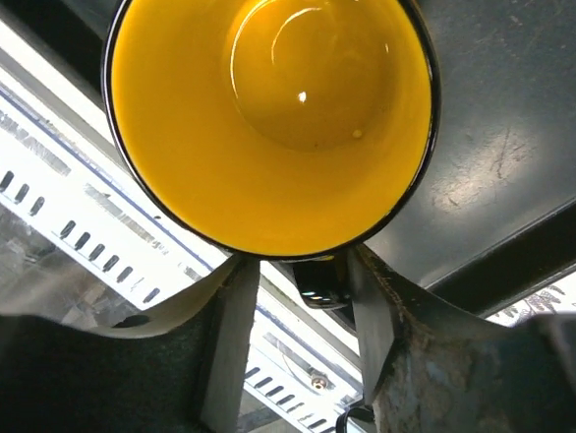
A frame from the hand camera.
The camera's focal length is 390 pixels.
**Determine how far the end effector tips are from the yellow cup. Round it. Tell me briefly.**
Measured from the fingertips, the yellow cup is 7 cm away.

